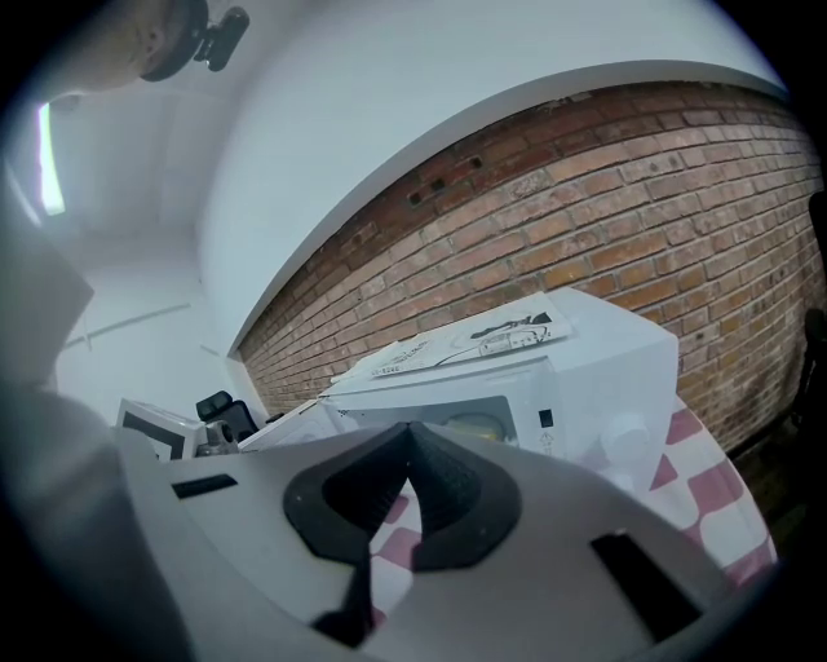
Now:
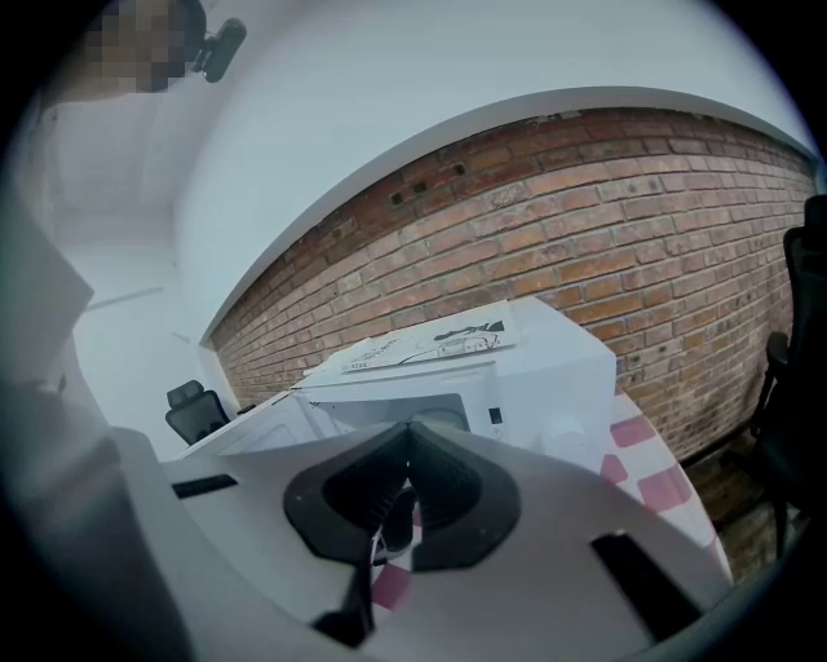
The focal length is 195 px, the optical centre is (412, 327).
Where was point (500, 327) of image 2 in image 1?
[546, 319]
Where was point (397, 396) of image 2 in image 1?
[434, 401]
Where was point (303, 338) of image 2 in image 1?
[328, 345]
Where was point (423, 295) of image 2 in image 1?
[449, 295]
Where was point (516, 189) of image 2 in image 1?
[537, 177]
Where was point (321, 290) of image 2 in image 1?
[344, 297]
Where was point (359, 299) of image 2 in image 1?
[384, 303]
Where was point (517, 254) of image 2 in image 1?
[545, 244]
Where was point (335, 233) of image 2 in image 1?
[355, 239]
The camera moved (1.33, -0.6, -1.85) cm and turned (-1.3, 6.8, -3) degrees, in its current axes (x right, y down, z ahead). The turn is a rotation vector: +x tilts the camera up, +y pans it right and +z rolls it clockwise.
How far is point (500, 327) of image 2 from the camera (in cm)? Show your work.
Same point in image 1: (546, 319)
Lens distortion: too large to triangulate
Estimated depth ≈ 20.3 cm
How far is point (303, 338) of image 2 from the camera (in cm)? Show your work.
Same point in image 1: (328, 345)
Lens distortion: too large to triangulate
Estimated depth ≈ 82.5 cm
